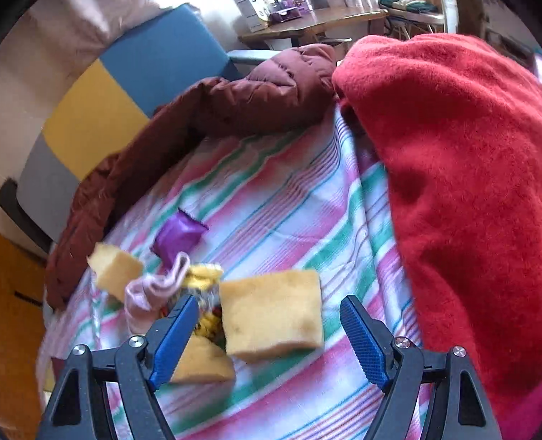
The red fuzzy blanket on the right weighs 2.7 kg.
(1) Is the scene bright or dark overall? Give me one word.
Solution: Bright
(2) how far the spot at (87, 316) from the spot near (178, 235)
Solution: About 28.1 cm
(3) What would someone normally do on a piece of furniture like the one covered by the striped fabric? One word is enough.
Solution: Sleep
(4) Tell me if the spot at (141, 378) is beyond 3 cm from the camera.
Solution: Yes
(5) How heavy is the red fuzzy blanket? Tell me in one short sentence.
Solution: The red fuzzy blanket weighs 2.7 kg.
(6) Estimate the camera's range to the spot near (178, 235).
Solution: About 21.4 cm
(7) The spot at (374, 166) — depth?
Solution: About 19.3 cm
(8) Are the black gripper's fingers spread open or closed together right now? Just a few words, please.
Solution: Spread open
